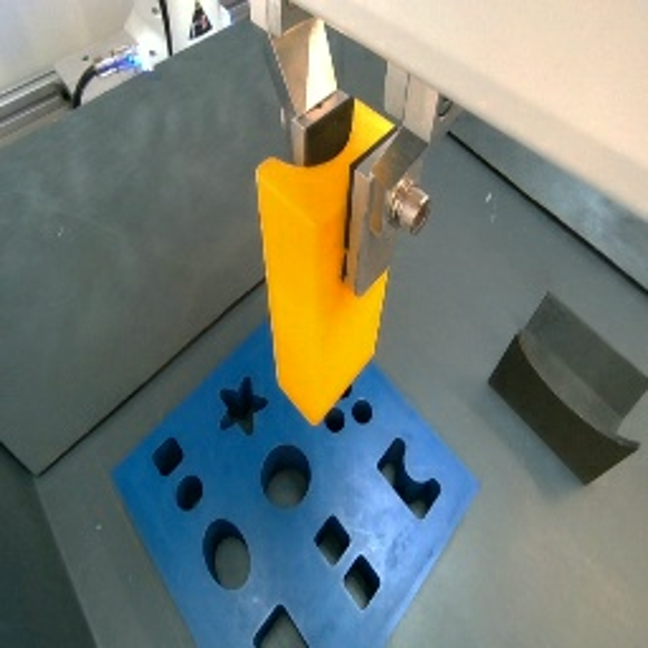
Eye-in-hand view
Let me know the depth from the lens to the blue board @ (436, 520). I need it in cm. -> Roughly 33.0 cm from the viewpoint.
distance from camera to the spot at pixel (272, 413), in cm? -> The spot at pixel (272, 413) sits about 36.8 cm away.
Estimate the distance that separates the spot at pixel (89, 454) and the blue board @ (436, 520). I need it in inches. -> Estimated: 13.3 in.
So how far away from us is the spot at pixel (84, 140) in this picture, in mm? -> Depth: 340 mm.
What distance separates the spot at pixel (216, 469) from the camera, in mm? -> Looks like 345 mm.
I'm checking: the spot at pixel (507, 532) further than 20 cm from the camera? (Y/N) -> Y
